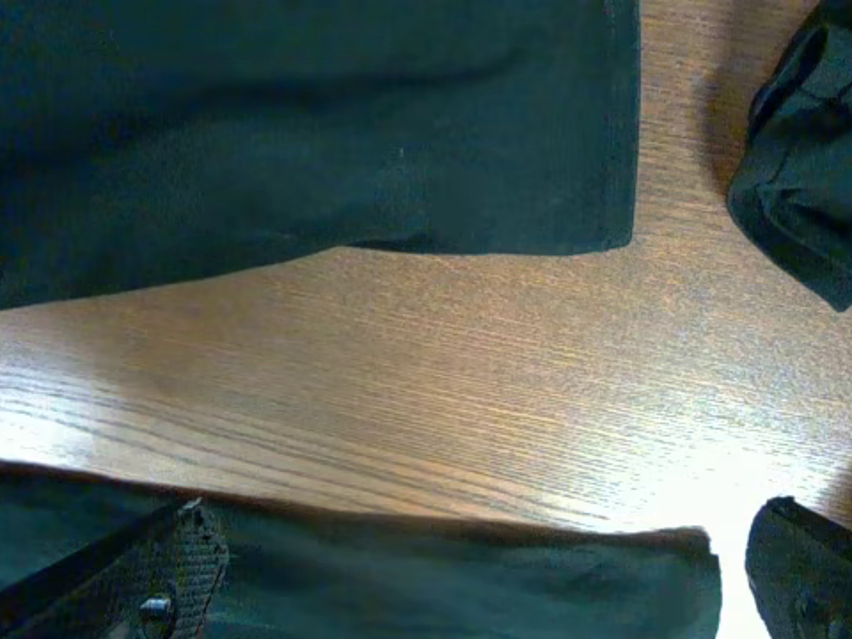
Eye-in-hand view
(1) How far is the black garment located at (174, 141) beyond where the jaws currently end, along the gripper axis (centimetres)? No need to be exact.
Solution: About 20 cm
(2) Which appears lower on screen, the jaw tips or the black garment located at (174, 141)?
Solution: The jaw tips
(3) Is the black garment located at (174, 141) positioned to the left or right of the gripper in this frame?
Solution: Left
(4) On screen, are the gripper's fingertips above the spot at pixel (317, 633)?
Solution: Yes
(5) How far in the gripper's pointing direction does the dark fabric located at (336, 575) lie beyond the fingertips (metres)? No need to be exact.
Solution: About 0.16 m
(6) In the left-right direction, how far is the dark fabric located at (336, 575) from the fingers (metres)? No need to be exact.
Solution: Left: 0.08 m
